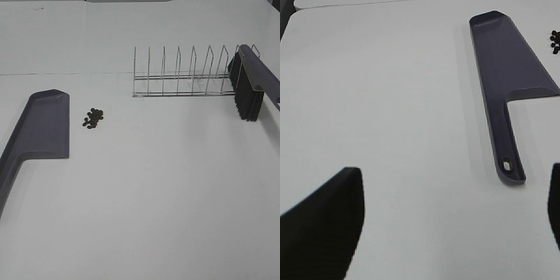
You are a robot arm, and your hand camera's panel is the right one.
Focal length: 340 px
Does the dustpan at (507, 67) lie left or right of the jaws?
Right.
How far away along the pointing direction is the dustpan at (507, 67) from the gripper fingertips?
~404 mm.
